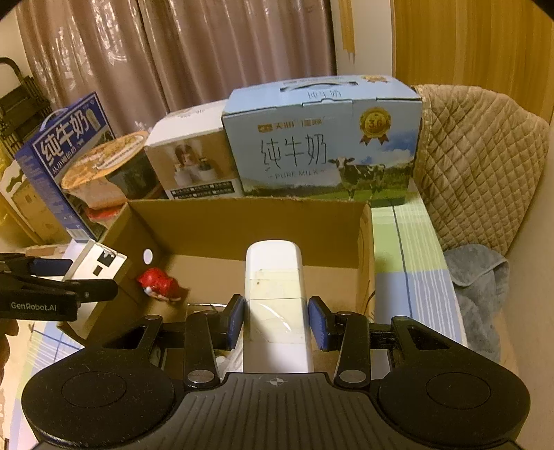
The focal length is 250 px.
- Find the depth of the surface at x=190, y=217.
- From the lens, the surface at x=190, y=217 is about 338 mm away.
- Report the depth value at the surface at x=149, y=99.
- The range from the camera to the surface at x=149, y=99 is 1171 mm.
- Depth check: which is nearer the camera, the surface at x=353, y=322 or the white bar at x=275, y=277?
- Comparing the surface at x=353, y=322 and the white bar at x=275, y=277, the smaller distance from the camera belongs to the surface at x=353, y=322.
